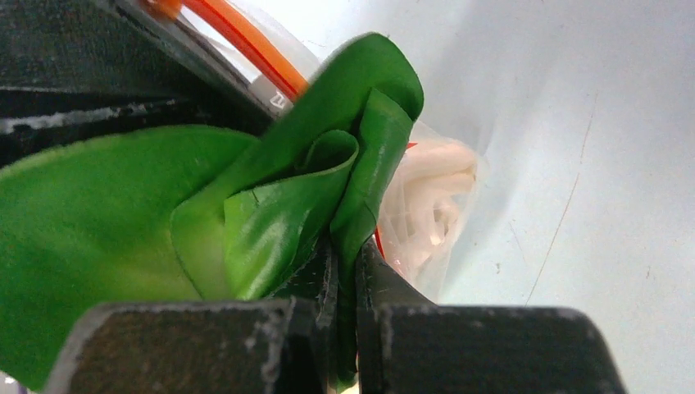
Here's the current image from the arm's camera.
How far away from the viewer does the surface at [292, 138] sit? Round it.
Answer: 10cm
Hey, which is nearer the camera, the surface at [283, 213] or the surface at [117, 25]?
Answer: the surface at [117, 25]
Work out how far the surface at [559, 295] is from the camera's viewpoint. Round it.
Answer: 27cm
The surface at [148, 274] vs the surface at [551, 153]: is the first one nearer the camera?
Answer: yes
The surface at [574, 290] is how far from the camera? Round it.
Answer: 27cm
